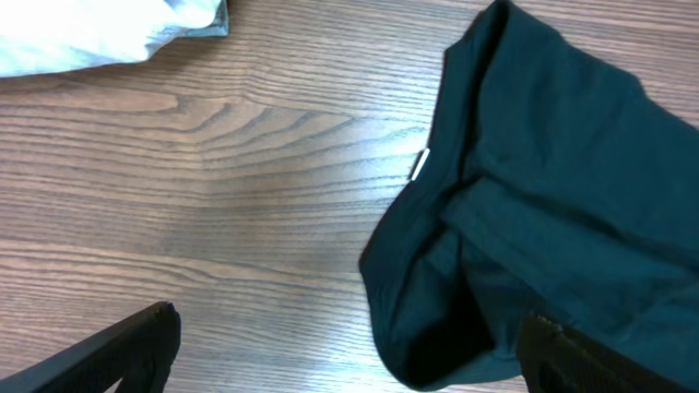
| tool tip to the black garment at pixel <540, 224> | 23.6 cm |
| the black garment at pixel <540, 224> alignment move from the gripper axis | right: 14.9 cm / down: 6.8 cm |
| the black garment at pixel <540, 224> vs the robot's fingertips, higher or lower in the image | higher |
